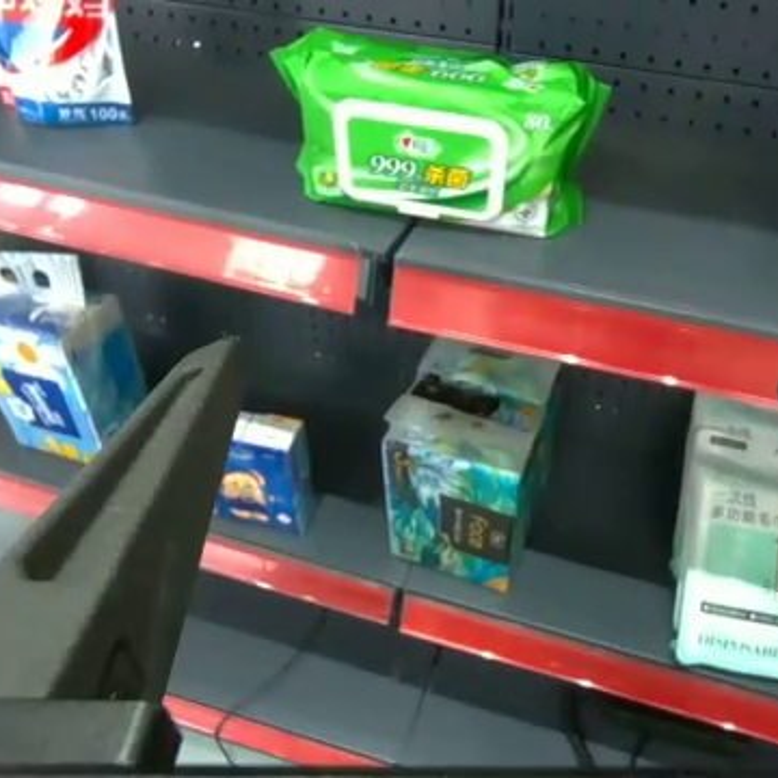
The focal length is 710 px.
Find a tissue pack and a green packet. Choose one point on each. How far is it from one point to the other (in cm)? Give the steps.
Tissue pack: at (55, 355), depth ≈ 68.1 cm
Green packet: at (448, 130), depth ≈ 43.8 cm
Gap in the image plane ≈ 40.5 cm
Depth gap = 68.1 − 43.8 = 24.3 cm
Straight-line distance = √(gap in the image plane² + depth gap²) = √(40.5² + 24.3²) = 47.2 cm
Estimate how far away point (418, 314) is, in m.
0.461
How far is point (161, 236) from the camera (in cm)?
48.8
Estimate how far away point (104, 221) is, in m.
0.496
